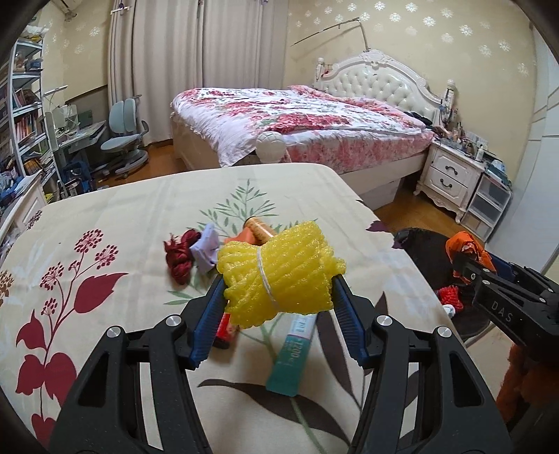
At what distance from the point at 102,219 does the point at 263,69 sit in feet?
10.56

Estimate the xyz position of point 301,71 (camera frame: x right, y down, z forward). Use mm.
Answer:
(331, -2403, 2742)

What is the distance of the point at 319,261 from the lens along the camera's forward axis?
0.10m

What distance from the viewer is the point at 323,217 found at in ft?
0.98

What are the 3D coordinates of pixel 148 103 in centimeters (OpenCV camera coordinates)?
(-161.5, -149.2, 196.1)

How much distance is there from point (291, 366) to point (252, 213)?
204 mm

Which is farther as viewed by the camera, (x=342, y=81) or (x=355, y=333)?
(x=342, y=81)

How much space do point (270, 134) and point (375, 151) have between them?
666mm

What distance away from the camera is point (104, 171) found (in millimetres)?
1706

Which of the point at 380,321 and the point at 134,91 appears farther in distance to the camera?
the point at 134,91

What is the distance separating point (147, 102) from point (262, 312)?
2893mm

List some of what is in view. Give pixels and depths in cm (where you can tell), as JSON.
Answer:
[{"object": "dark red scrap", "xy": [180, 255], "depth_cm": 19.7}, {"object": "teal tube", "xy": [297, 353], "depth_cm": 14.5}, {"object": "floral tablecloth", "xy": [105, 217], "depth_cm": 27.1}, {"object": "yellow foam net roll", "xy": [280, 276]}]

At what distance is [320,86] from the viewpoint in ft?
8.32

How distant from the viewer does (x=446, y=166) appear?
4.450 feet

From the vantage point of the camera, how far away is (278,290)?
98 mm

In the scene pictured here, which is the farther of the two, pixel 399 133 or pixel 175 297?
pixel 399 133

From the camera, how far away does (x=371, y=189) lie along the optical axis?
3.952 feet

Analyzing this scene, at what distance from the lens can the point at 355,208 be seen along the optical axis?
32.5 cm
